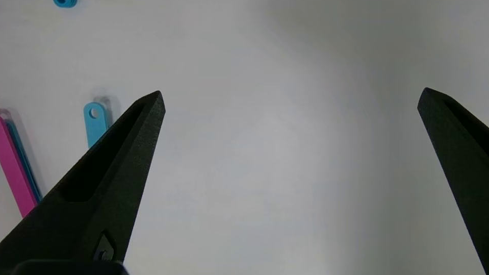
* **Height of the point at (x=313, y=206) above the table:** 0.000 metres
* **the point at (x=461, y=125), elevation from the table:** 0.171 metres
